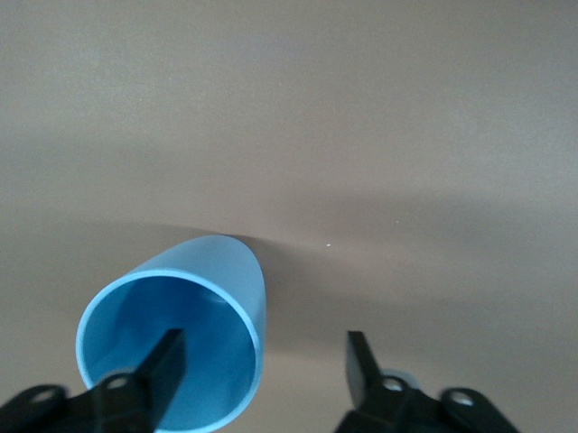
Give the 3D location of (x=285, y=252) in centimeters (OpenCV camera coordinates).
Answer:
(-0.4, 2.4, 24.4)

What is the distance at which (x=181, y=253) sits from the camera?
17.1cm

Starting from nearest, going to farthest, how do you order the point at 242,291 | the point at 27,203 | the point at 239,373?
the point at 242,291
the point at 239,373
the point at 27,203

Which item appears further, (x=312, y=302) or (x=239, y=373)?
(x=312, y=302)

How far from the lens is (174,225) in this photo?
243mm

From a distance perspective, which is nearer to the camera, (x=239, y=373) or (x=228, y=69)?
(x=239, y=373)

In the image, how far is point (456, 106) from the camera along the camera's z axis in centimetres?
22.1

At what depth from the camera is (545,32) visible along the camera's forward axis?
0.211 m

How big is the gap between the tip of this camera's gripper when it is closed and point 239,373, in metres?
0.029

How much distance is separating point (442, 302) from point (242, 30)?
0.746 feet

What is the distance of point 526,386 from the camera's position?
0.260 metres

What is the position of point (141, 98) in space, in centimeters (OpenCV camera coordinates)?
(-9.8, -7.8, 22.6)

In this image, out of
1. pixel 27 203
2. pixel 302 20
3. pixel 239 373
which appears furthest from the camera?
pixel 27 203

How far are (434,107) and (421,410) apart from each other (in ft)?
0.598

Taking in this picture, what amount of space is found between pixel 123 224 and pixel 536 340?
0.309 metres

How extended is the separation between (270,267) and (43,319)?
177 mm

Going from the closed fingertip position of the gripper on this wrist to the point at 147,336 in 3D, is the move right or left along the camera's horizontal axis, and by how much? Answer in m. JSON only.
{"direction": "left", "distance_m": 0.068}

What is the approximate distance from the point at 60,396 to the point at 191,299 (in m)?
0.137

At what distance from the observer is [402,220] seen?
0.779 feet

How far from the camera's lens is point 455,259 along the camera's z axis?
0.242 m

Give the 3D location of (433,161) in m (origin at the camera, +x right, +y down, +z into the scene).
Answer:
(0.094, -0.037, 0.229)

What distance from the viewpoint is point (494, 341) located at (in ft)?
0.833

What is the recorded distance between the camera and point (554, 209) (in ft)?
0.765

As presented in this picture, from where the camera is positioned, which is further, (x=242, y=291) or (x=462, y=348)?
(x=462, y=348)

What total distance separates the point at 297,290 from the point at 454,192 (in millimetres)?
126

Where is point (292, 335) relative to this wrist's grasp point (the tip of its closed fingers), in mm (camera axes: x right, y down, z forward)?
(11, 27, 94)

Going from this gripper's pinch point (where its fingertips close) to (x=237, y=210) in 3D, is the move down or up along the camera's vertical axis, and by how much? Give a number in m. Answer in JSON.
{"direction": "up", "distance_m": 0.065}
